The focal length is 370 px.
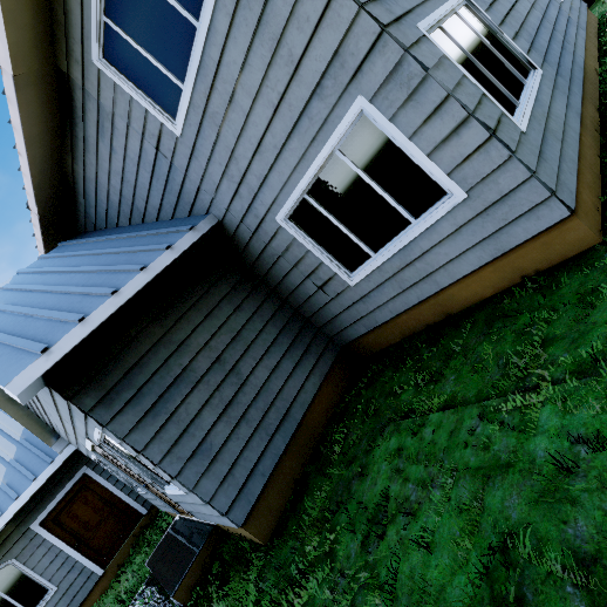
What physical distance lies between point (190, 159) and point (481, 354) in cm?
432

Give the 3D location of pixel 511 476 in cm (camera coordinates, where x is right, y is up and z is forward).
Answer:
(141, -118, 255)

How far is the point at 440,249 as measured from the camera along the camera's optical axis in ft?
13.6

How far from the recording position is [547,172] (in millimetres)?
3369

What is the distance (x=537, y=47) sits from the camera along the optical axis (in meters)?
5.11

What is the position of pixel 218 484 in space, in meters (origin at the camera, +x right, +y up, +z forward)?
(-1.04, -2.21, 4.59)

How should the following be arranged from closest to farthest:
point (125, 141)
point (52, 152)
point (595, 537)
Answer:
point (595, 537), point (125, 141), point (52, 152)

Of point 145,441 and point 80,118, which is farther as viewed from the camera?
point 80,118

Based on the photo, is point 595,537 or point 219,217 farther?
point 219,217

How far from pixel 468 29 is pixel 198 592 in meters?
7.75

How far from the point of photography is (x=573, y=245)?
348 cm

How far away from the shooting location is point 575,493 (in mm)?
2143

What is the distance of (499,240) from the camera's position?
3.76 meters

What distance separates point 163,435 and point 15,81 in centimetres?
484

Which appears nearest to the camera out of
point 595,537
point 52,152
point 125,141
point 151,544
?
point 595,537

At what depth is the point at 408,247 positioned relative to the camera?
4.34 metres

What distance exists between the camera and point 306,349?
5965mm

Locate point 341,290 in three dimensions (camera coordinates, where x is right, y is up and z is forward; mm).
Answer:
(543, 189, 5347)

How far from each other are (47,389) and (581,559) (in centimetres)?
503

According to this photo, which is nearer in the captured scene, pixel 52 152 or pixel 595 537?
pixel 595 537

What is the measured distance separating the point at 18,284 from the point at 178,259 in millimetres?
3506

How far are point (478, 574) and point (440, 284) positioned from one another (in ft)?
9.60

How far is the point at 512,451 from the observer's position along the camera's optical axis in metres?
2.68
